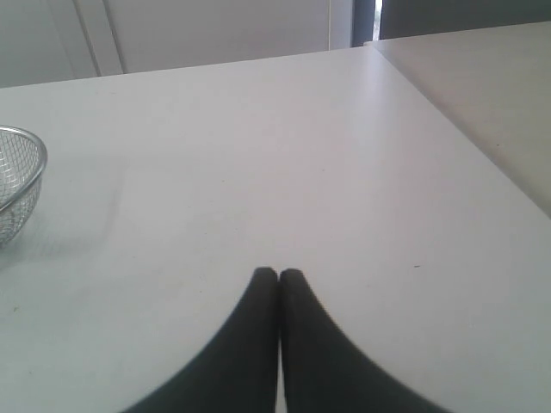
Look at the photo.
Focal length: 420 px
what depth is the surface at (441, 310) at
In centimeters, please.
29.5 cm
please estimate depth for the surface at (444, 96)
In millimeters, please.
562 mm
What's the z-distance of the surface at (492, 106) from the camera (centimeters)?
53.4 cm
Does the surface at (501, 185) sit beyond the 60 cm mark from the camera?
no
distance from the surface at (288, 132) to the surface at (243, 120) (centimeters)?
6.5 cm
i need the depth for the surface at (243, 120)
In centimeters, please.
52.9 cm
